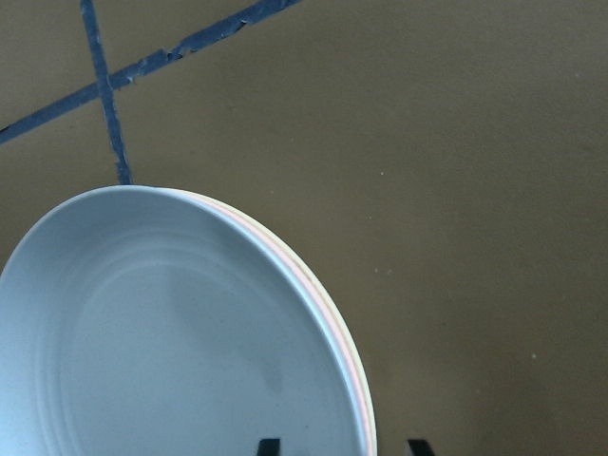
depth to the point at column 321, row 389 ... 195 millimeters
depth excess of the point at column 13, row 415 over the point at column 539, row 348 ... 75 millimeters
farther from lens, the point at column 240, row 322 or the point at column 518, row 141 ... The point at column 240, row 322
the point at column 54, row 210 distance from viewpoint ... 225 millimeters
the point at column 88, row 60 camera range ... 268 millimeters
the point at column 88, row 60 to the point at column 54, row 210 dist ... 103 millimeters
